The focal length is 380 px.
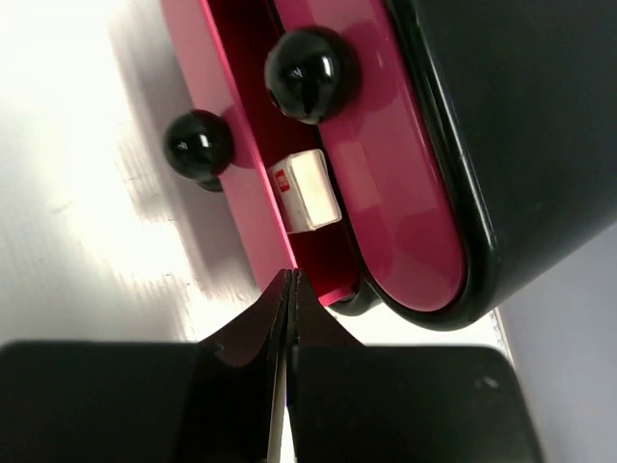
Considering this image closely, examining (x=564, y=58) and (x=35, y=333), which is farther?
(x=35, y=333)

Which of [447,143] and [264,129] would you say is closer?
[447,143]

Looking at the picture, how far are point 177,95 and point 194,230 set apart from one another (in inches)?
3.60

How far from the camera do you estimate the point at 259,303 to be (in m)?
0.11

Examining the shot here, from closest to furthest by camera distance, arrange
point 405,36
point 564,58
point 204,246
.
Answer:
1. point 405,36
2. point 564,58
3. point 204,246

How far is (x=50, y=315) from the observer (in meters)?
0.21

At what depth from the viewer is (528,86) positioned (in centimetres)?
12.3

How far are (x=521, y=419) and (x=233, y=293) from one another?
23.9 cm

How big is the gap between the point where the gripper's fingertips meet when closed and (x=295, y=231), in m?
0.02

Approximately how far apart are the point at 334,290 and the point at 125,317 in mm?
139

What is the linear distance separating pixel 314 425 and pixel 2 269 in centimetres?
23.8

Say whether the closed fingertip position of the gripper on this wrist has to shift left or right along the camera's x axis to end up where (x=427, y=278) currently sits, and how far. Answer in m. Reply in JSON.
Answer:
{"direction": "right", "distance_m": 0.046}

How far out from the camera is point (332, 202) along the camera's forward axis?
152mm

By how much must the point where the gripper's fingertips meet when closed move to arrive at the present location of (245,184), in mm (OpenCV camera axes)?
(-21, -39, 12)

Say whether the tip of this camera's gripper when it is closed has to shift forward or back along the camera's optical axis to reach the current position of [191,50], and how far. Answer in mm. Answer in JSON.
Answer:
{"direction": "forward", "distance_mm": 18}

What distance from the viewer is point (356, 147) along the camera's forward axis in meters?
0.14

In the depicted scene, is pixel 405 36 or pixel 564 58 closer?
pixel 405 36

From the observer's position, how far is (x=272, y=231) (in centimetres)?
15.6

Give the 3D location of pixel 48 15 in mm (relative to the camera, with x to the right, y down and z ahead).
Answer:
(-155, -132, 222)

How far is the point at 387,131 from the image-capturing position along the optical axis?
0.395ft

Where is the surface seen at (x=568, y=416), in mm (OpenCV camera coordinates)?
(251, 173, 361)

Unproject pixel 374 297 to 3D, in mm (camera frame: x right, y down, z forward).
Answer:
(29, 27, 167)

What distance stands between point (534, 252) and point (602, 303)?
0.25 meters

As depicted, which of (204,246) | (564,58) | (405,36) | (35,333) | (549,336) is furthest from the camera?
(549,336)

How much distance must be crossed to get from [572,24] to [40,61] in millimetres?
268

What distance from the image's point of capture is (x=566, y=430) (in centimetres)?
36.8

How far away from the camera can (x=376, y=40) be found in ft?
0.37
